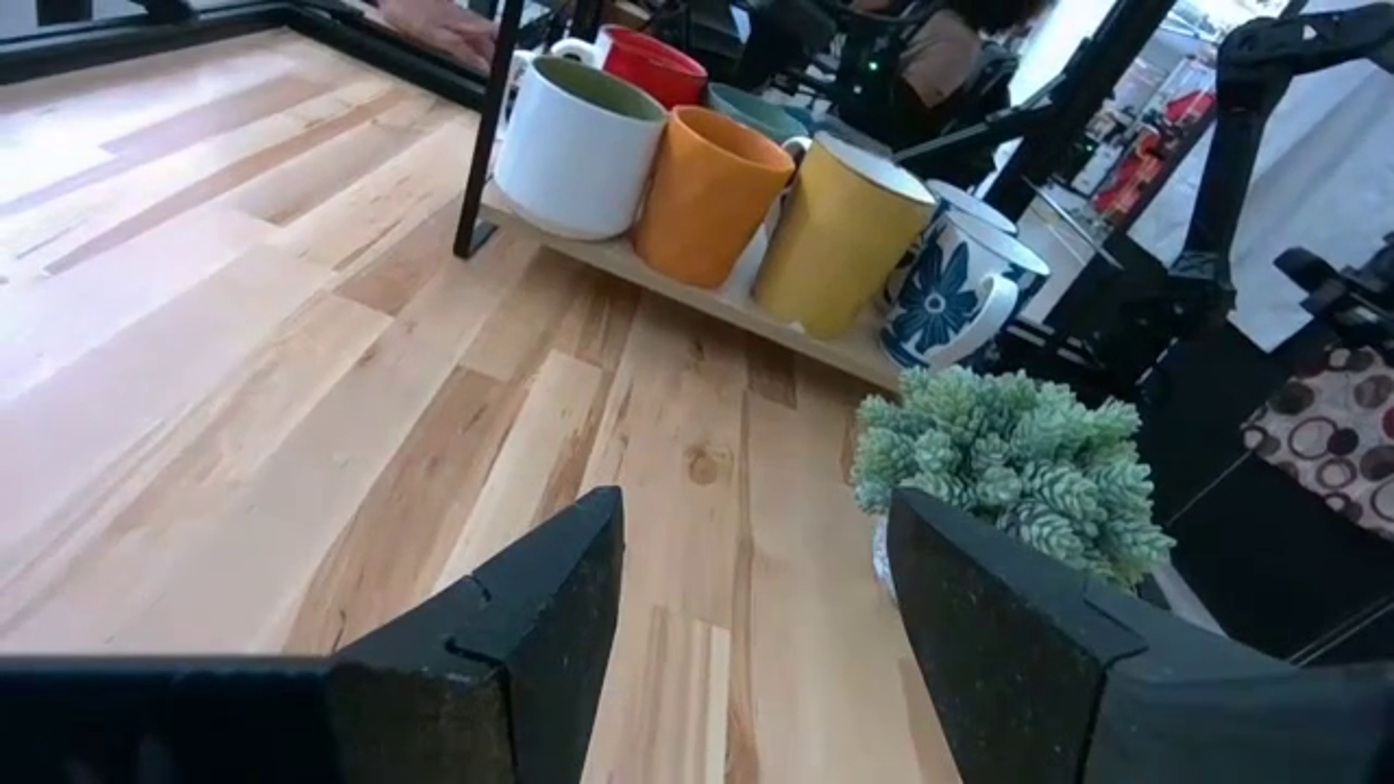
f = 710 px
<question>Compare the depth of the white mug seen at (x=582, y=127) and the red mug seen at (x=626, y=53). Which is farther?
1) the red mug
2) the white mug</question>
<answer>1</answer>
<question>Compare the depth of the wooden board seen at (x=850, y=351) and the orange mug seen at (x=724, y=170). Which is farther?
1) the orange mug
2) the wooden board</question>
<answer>2</answer>
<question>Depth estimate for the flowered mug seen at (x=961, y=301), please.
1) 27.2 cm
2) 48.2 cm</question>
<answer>2</answer>
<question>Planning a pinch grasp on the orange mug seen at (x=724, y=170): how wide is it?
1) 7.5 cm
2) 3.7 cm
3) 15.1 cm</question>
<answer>1</answer>
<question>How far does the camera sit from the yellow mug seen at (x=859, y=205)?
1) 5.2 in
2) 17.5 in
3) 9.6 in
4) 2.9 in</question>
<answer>2</answer>
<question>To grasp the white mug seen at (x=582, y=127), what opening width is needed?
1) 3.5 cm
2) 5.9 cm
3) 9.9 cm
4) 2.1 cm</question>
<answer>3</answer>
